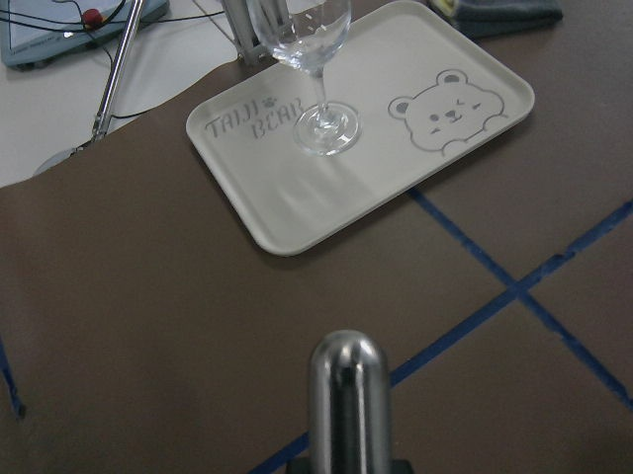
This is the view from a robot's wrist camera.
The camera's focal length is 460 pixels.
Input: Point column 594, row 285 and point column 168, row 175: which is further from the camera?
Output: Point column 168, row 175.
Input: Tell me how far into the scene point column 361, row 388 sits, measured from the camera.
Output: Roughly 0.109 m.
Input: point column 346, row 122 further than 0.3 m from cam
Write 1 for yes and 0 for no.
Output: 1
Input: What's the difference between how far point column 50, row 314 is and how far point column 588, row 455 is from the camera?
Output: Roughly 0.094 m.
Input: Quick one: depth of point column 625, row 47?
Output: Roughly 0.406 m.
